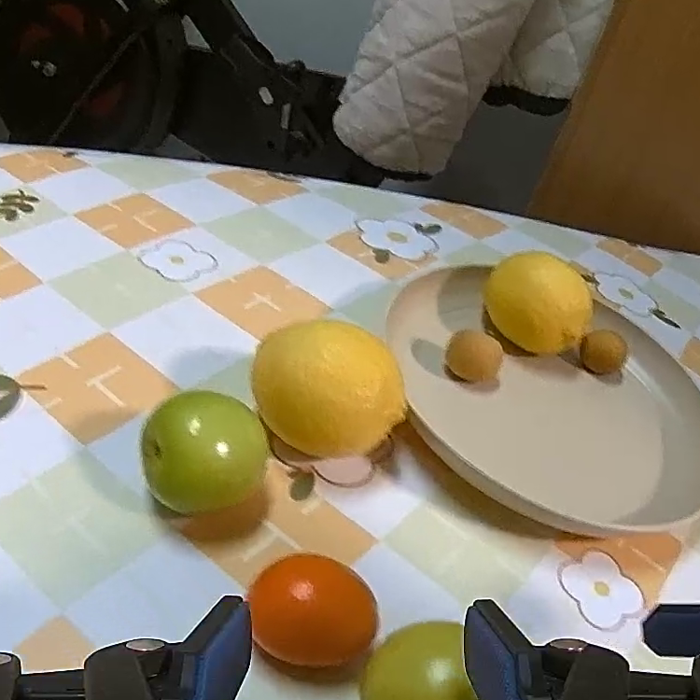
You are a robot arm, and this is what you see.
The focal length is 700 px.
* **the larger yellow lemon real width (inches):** 2
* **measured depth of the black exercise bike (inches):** 39
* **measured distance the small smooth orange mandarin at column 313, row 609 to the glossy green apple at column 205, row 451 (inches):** 3
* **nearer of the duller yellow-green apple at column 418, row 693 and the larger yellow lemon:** duller yellow-green apple
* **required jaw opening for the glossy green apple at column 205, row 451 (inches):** 2
